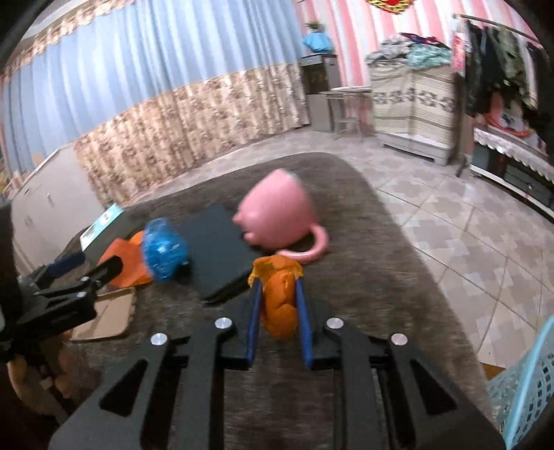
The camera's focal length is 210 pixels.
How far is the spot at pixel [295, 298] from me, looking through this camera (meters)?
About 0.109 m.
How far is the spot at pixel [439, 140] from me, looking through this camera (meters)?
About 1.202 m.
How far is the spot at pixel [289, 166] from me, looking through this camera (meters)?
About 0.352 m.
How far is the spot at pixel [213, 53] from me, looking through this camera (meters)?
About 1.659 m.
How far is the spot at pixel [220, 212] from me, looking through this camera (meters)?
About 0.278 m.
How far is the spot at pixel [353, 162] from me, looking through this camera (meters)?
About 1.560 m.
